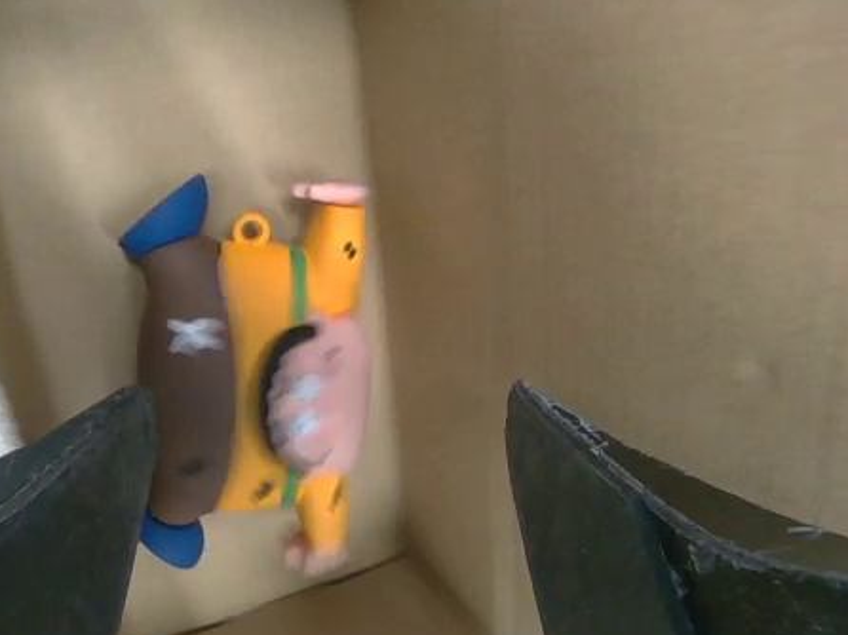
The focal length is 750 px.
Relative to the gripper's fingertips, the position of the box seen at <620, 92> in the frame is higher.
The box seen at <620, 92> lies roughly 7.7 centimetres from the fingertips.
